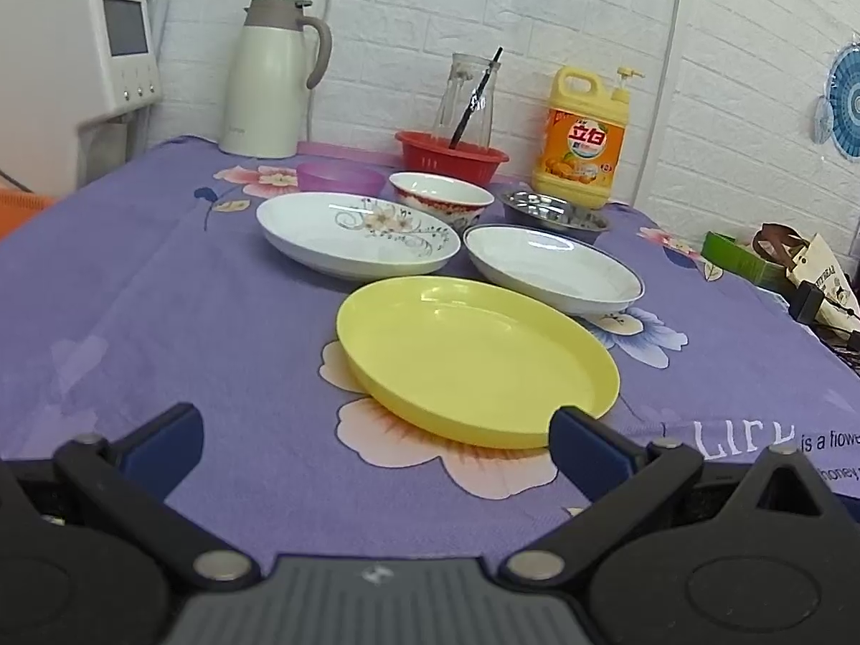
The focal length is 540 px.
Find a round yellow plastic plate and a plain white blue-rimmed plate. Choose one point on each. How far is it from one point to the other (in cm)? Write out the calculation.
Round yellow plastic plate: pixel (473, 359), depth: about 34.0 cm
Plain white blue-rimmed plate: pixel (552, 266), depth: about 52.3 cm
Offset across the image: about 13.0 cm
Depth offset = 52.3 - 34.0 = 18.3 cm
Straight-line distance = sqrt(offset across the image^2 + depth offset^2) = sqrt(13.0^2 + 18.3^2) = 22.4 cm
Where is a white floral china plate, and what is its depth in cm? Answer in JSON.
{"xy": [355, 234], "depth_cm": 51.2}
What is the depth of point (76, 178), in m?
0.71
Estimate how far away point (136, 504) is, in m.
0.07
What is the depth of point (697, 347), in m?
0.42
